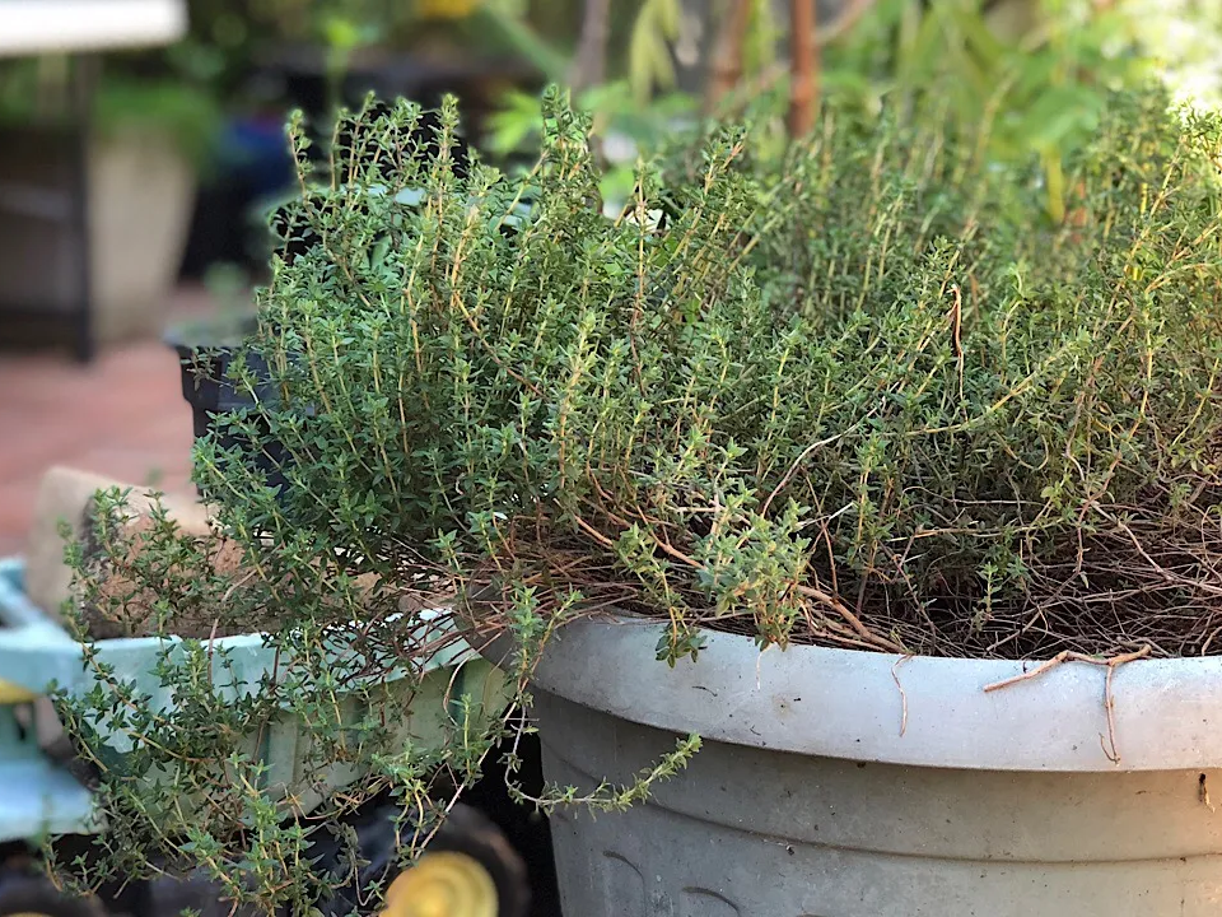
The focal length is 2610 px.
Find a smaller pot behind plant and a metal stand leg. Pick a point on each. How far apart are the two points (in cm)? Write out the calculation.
Smaller pot behind plant: at (222, 389), depth ~ 124.6 cm
Metal stand leg: at (82, 204), depth ~ 326.9 cm
Gap in the image plane ~ 56.3 cm
Depth gap = 326.9 - 124.6 = 202.3 cm
Distance = sqrt(gap in the image plane**2 + depth gap**2) = sqrt(56.3**2 + 202.3**2) = 210.0 cm
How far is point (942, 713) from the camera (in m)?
1.067
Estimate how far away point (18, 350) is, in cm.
340.8
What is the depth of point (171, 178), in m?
3.478
